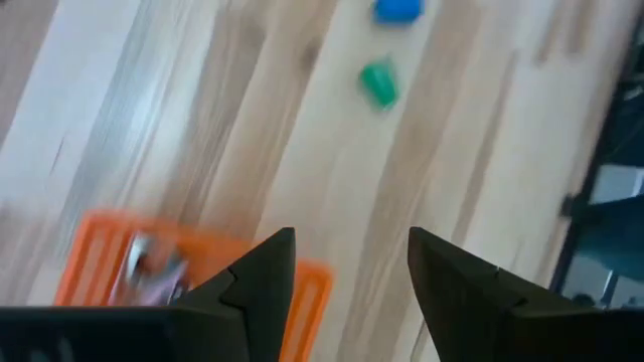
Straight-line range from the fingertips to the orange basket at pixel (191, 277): 0.181 m.
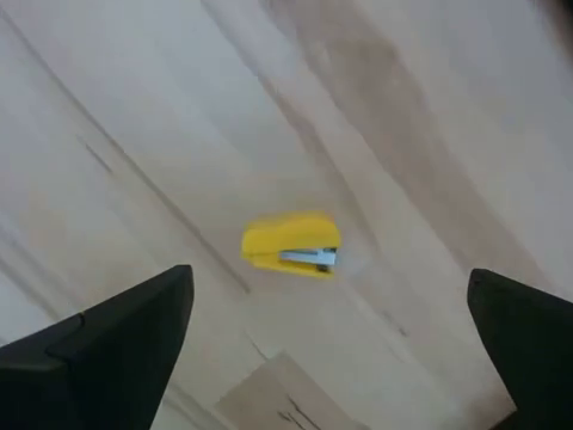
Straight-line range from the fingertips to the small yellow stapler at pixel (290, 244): 0.044 m.
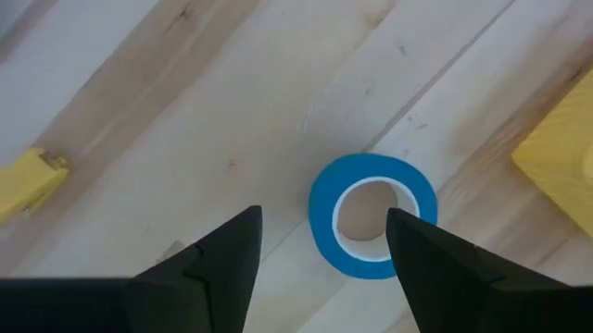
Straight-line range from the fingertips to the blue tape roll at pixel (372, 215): 0.064 m.
